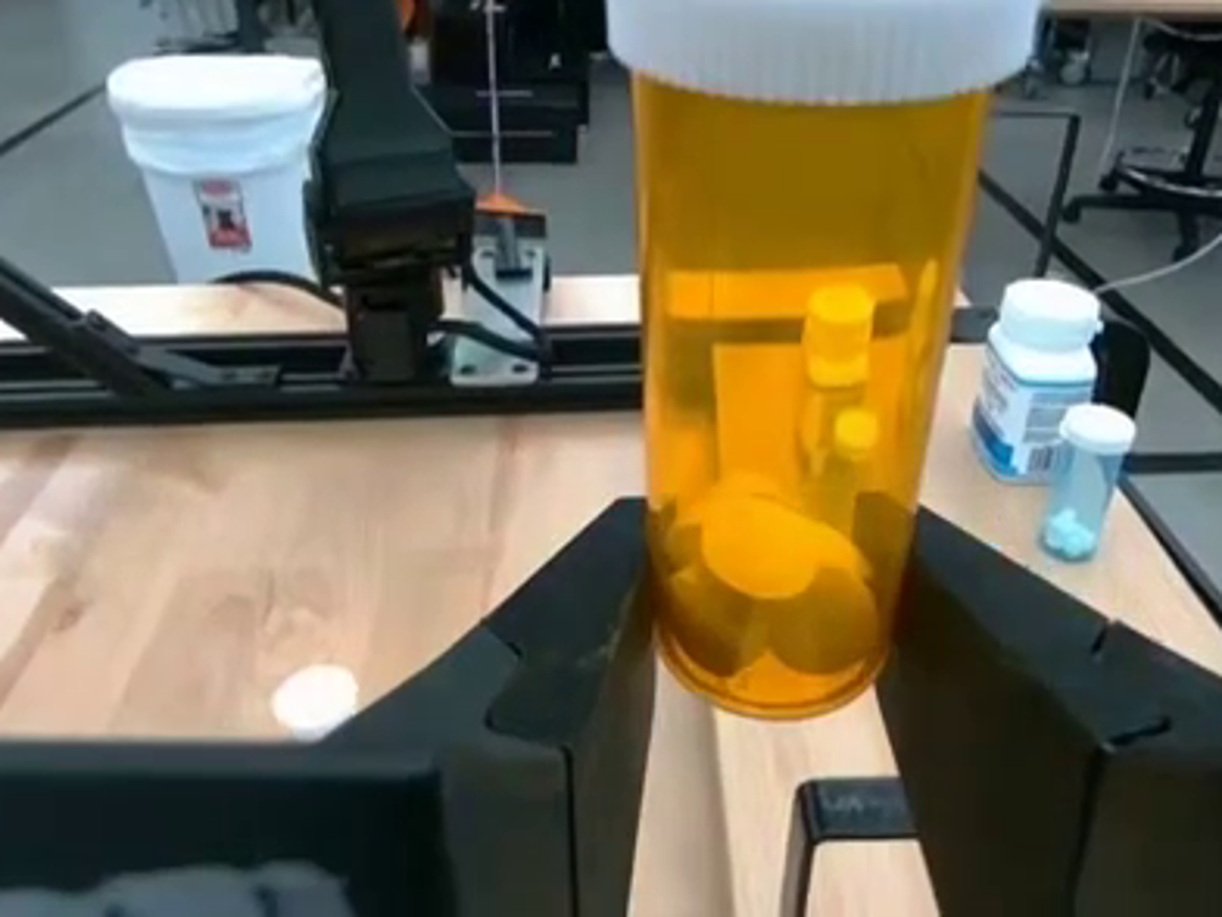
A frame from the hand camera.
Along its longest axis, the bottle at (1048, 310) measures 91 millimetres.
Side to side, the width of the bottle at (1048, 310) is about 45 millimetres.
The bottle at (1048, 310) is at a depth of 428 millimetres.
